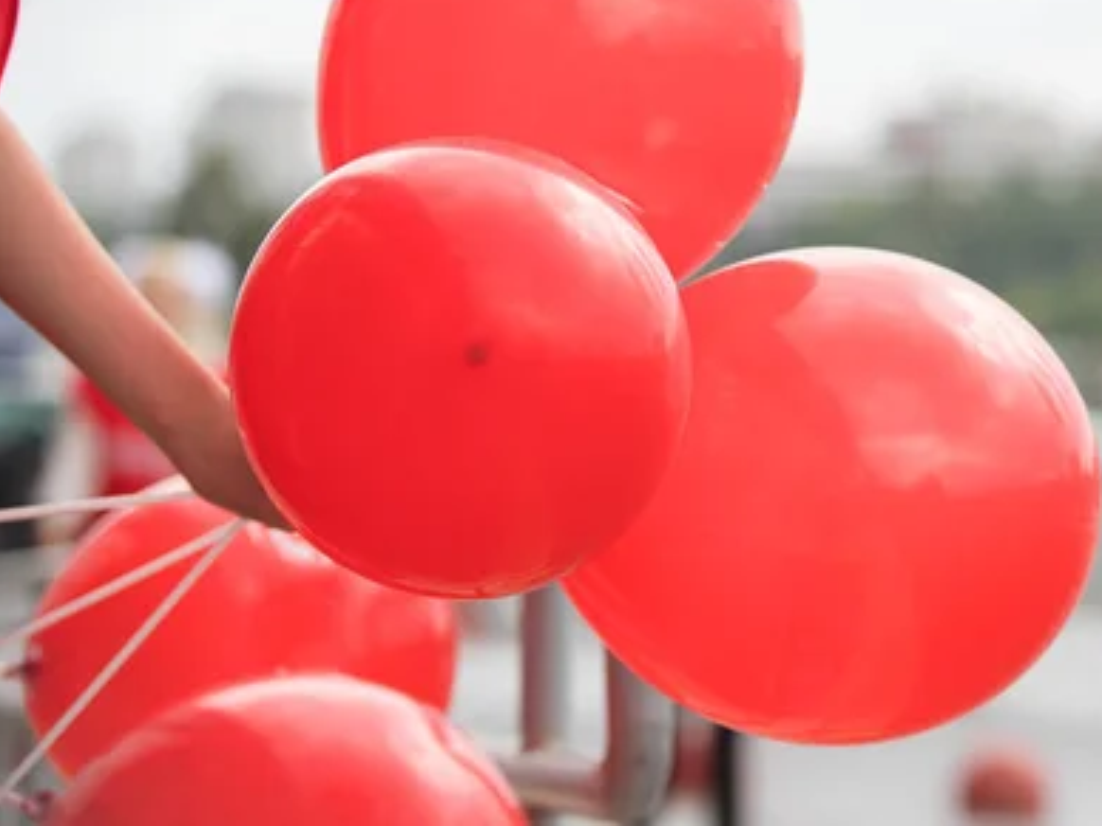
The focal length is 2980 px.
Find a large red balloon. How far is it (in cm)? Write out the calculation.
Pixel: (853, 506)
Opposite edges: (705, 711), (1001, 302)
Apparent size = √((1001 − 705)² + (711 − 302)²) = 505 px
Physical size ≈ 26.0 cm
Depth = focal length × physical size / apparent size = 2980 × 26.0 / 505 = 153.4 cm
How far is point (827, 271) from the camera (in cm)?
158.1
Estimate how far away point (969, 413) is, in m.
1.54
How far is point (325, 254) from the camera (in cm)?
143.4
